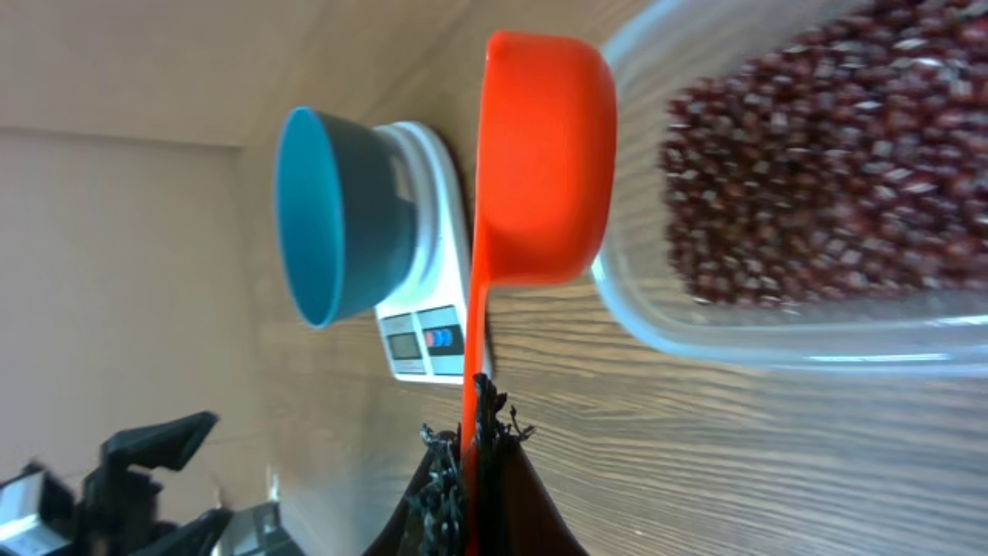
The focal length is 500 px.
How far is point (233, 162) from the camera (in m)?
1.088
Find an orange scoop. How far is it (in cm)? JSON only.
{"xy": [547, 101], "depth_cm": 9.7}
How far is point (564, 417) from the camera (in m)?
0.318
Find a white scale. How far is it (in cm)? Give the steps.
Location: (423, 309)
Edges: (422, 125), (422, 382)
Span in the image = 382 - 125 = 257 px
Actual span: about 21.5 cm
Distance from the camera = focal length * actual span / span in the image = 500 * 21.5 / 257 = 41.8 cm
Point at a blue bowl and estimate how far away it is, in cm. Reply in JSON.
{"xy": [345, 216], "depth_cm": 31.5}
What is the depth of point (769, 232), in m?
0.174
